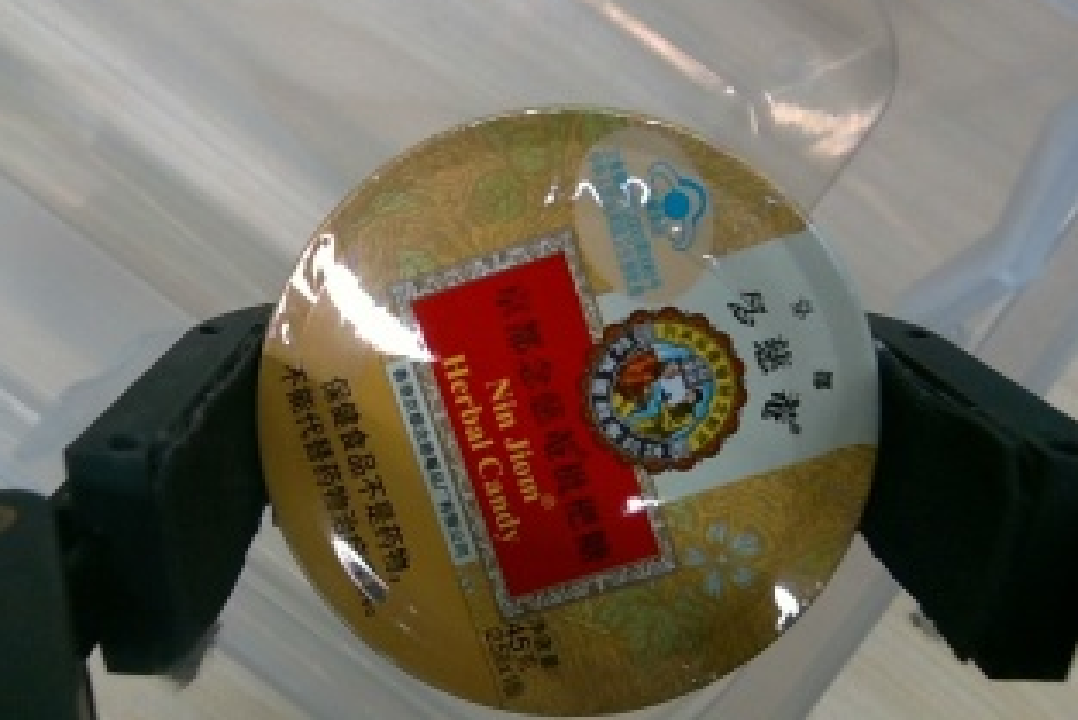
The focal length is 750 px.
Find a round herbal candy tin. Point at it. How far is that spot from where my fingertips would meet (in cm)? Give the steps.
Where the fingertips would meet: at (547, 349), depth ≈ 11.2 cm
Round herbal candy tin: at (573, 401), depth ≈ 7.8 cm
Forward = object depth - fingertip depth = 7.8 - 11.2 = -3.4 cm
Right of the fingertips ≈ 0.0 cm
Down from the fingertips ≈ 0.3 cm
Total distance = sqrt(forward^2 + right^2 + down^2) = sqrt((-3.4)^2 + 0.0^2 + 0.3^2) = 3.4 cm
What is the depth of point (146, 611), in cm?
6.7
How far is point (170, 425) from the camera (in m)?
0.068
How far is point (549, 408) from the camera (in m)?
0.078
